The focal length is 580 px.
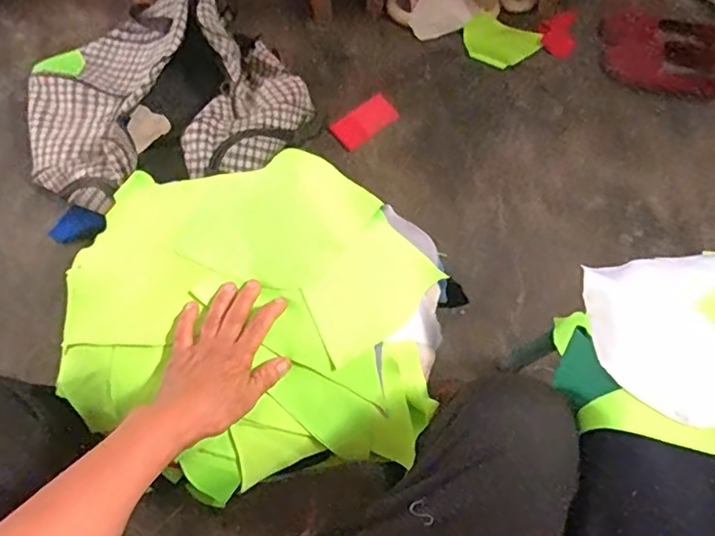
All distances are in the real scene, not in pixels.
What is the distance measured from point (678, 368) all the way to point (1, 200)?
1063mm

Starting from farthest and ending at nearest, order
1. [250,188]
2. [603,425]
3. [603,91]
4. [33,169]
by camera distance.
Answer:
1. [603,91]
2. [33,169]
3. [250,188]
4. [603,425]

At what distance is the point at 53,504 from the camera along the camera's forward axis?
0.390 meters

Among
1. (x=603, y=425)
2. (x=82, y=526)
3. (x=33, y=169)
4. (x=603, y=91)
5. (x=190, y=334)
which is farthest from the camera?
(x=603, y=91)

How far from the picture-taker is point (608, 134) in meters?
1.098

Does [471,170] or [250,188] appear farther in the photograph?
[471,170]

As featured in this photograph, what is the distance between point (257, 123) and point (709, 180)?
818 mm

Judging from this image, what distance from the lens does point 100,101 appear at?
1026 mm

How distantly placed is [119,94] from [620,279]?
0.895 metres

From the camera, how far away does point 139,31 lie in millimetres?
1116

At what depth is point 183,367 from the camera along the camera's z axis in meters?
0.525

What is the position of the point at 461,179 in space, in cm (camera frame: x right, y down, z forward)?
(18.8, -16.1, 106.1)

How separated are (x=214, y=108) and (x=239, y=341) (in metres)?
0.582

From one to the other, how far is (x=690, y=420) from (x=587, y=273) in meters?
0.138

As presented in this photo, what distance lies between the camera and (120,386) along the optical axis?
0.562 m

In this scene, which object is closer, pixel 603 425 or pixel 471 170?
pixel 603 425

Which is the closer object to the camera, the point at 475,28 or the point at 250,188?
the point at 250,188

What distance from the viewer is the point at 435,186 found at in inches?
41.32

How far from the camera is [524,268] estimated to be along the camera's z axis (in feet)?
3.264

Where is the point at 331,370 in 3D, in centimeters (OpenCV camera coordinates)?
(-2.5, 9.7, 55.1)

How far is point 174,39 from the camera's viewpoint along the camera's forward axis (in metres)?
1.042

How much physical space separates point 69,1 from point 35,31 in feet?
0.292

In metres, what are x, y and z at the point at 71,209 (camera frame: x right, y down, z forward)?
(-0.488, -0.099, 0.998)
